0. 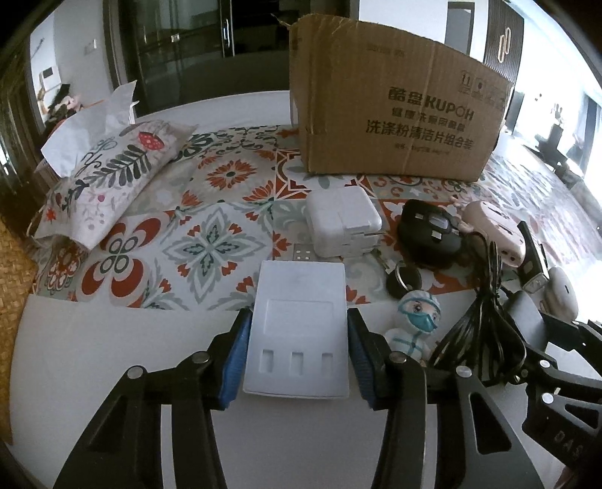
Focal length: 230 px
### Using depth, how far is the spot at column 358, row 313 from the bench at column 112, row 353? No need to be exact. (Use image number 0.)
About 16 cm

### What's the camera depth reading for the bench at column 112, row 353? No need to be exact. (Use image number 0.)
About 11 cm

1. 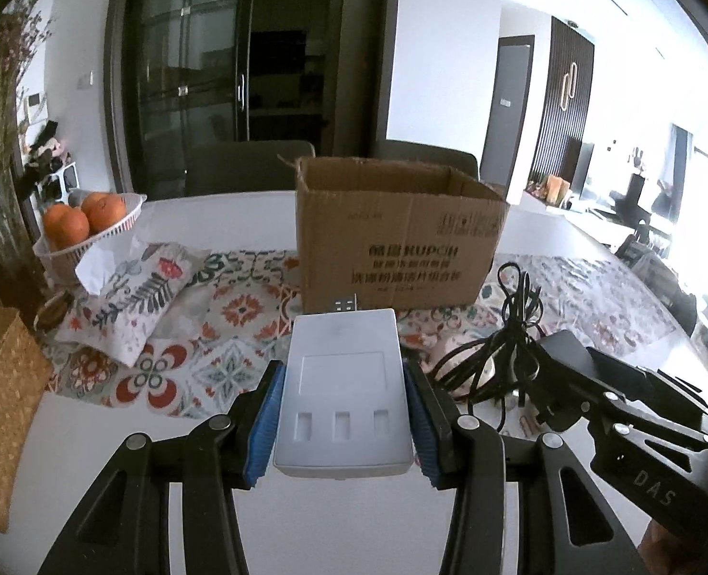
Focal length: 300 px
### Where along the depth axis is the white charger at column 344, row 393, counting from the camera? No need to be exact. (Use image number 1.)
About 10 cm

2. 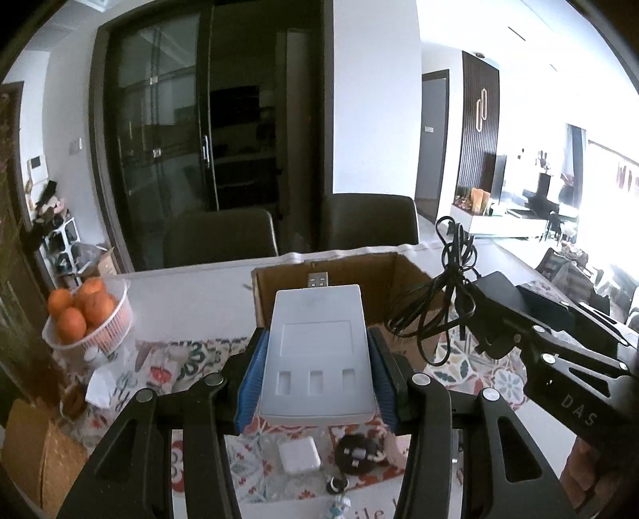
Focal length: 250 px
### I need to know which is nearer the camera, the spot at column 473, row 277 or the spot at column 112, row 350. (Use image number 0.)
The spot at column 112, row 350

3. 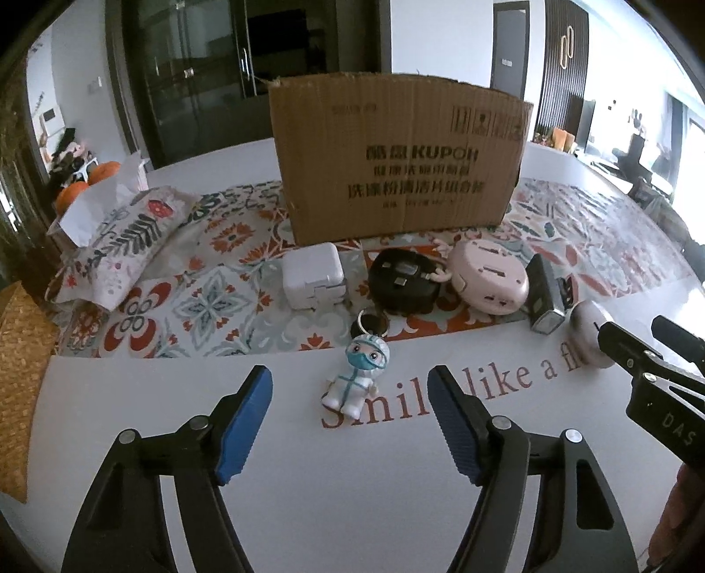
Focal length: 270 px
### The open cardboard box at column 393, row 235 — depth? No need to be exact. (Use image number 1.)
About 29 cm

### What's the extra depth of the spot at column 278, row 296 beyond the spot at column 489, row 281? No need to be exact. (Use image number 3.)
About 5 cm

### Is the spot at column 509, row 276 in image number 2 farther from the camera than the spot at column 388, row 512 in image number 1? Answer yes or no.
Yes

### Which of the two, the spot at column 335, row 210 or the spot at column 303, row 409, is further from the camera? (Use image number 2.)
The spot at column 335, row 210

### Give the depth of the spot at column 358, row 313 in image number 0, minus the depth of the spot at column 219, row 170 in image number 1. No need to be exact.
-58 cm

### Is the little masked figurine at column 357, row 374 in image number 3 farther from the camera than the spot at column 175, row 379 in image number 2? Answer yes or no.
No

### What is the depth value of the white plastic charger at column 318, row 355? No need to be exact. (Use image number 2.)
About 10 cm

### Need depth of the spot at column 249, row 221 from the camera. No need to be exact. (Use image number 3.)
About 29 cm

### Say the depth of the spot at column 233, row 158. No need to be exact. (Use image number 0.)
About 24 cm

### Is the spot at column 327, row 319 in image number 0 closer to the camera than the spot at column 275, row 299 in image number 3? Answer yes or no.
Yes

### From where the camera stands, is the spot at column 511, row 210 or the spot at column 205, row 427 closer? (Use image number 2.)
The spot at column 205, row 427

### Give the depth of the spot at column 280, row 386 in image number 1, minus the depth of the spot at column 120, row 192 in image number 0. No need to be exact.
-6 cm

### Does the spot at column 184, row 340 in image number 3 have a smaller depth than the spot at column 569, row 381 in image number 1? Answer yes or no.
No

